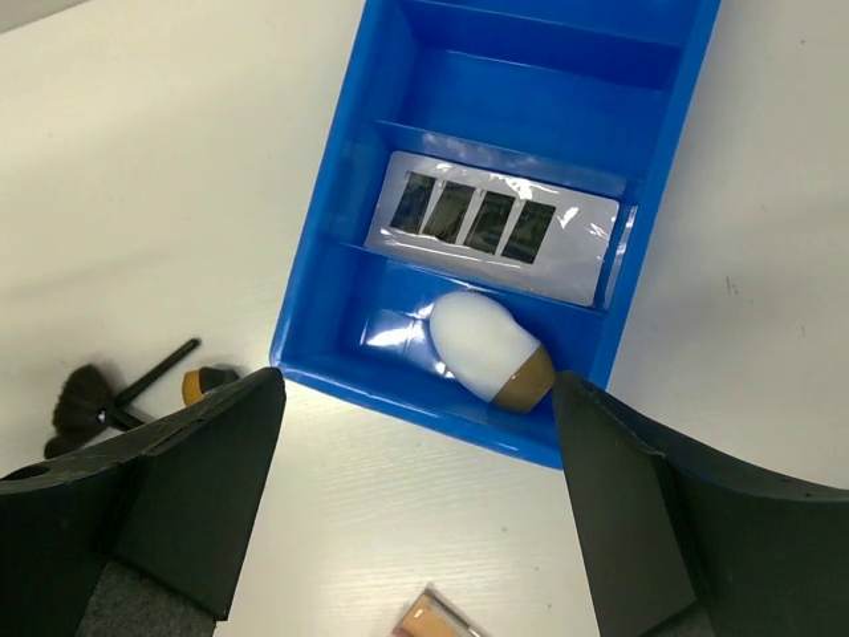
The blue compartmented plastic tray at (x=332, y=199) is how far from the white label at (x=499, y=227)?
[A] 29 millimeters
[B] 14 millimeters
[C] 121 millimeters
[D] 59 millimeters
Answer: C
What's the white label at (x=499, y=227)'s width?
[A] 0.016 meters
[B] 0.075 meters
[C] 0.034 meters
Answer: B
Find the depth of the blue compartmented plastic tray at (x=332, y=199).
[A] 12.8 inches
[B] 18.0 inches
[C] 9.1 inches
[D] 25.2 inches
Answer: A
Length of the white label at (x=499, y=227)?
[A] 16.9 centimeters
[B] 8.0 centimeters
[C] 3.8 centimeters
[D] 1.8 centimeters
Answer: A
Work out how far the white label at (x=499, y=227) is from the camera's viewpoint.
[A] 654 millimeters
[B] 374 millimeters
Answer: B
